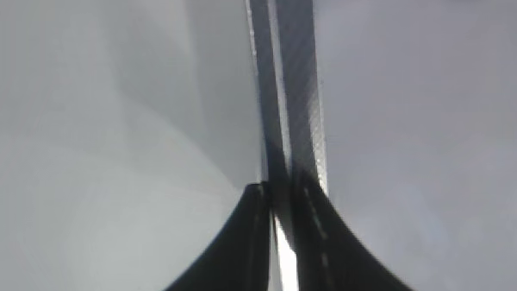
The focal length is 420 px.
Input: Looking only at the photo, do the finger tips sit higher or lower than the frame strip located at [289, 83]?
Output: lower
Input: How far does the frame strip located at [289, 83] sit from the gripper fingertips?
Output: 4.1 cm
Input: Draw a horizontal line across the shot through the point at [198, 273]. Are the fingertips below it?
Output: no
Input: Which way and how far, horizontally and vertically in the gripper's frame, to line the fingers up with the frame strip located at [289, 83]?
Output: 0.1 cm right, 4.0 cm up
